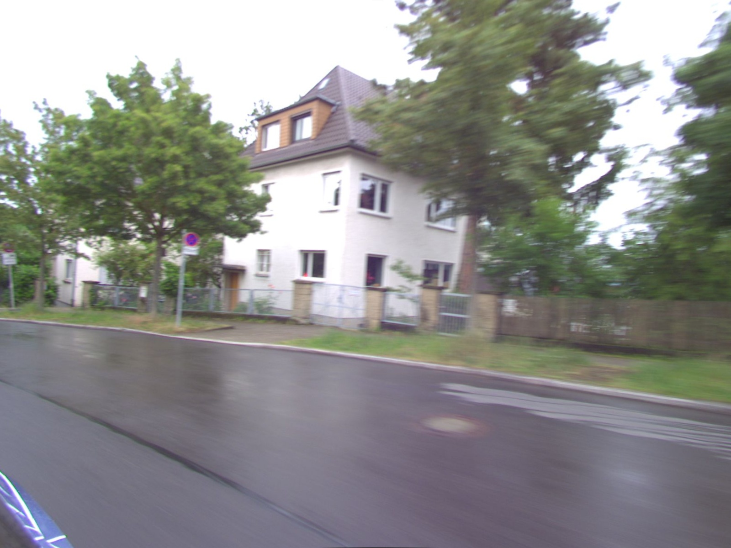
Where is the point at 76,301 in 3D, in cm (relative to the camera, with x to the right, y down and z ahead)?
(-1587, 148, 2566)

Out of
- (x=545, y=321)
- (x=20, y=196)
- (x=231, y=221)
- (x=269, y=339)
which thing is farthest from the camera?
(x=20, y=196)

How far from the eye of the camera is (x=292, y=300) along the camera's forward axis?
54.2 ft

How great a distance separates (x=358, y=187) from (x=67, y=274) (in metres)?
20.4

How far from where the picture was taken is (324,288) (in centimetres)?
1786

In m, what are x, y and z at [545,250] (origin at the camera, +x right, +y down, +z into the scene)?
(4.69, -0.61, 11.70)

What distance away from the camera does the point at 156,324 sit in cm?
1491

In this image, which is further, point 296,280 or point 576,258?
point 296,280

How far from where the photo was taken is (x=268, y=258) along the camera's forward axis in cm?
2124

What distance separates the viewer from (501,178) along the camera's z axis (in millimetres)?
9375

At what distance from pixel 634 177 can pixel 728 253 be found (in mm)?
2573

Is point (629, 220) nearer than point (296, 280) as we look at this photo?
Yes

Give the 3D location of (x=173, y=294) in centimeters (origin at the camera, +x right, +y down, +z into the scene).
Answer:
(-829, 86, 1999)

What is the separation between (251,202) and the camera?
15344mm

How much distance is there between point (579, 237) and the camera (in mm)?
10994

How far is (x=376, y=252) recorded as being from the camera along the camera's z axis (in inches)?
727

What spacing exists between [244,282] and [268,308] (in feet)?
14.6

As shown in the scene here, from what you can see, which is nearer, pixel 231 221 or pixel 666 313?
pixel 666 313

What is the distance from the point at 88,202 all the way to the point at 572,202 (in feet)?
45.9

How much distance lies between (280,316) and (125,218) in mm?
7017

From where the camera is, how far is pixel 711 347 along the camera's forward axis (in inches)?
350

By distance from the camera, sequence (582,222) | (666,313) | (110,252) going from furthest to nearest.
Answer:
(110,252) → (582,222) → (666,313)

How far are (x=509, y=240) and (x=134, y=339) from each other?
10597 millimetres
